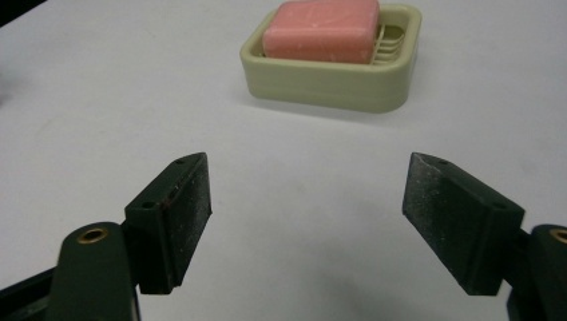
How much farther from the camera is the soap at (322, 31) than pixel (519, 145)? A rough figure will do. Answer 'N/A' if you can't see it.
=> 30 millimetres.
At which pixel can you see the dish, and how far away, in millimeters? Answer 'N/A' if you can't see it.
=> (334, 80), 190 millimetres
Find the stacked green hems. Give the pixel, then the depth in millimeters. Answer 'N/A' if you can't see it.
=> N/A
